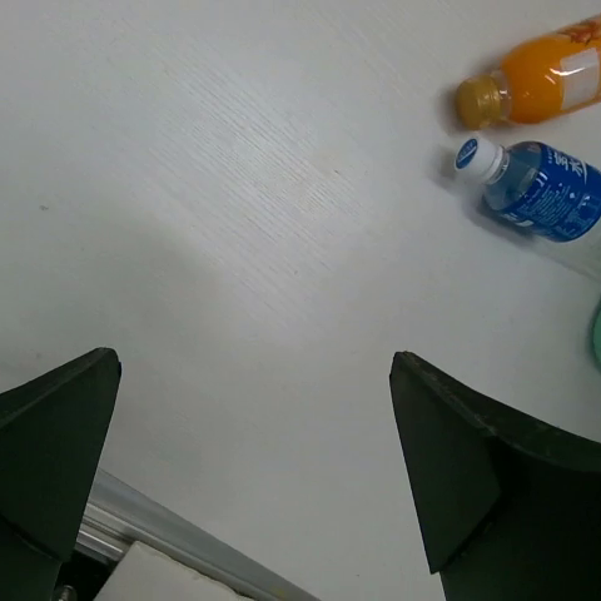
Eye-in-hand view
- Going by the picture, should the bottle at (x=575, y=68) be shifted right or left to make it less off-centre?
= left
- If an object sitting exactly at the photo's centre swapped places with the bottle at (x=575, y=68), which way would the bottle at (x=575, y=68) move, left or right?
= left
